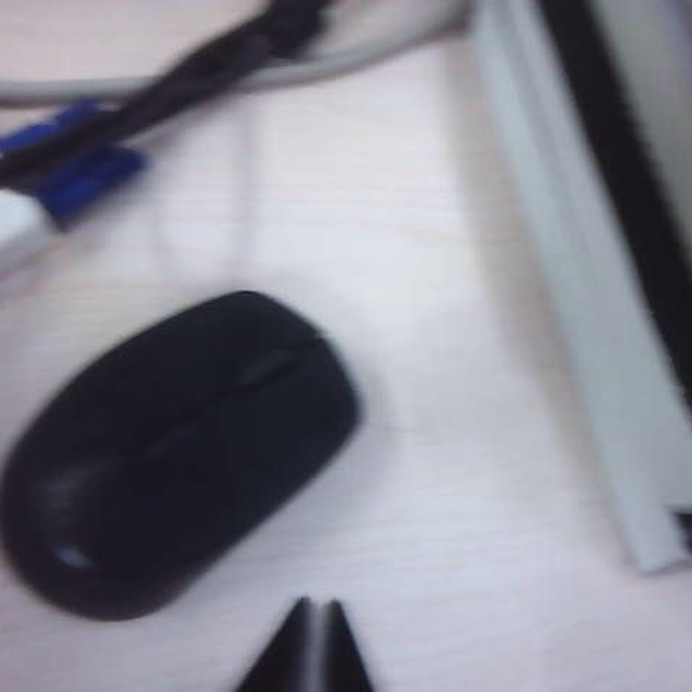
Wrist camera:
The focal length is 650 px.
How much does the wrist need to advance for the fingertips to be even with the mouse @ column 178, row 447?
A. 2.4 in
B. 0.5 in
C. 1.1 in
A
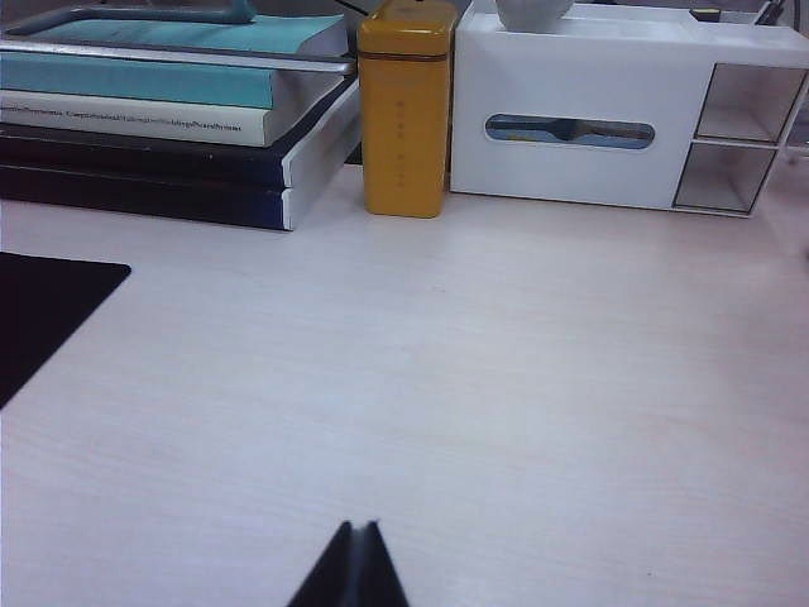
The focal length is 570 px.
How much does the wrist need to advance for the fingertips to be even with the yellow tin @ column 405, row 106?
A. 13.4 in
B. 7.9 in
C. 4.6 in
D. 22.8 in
A
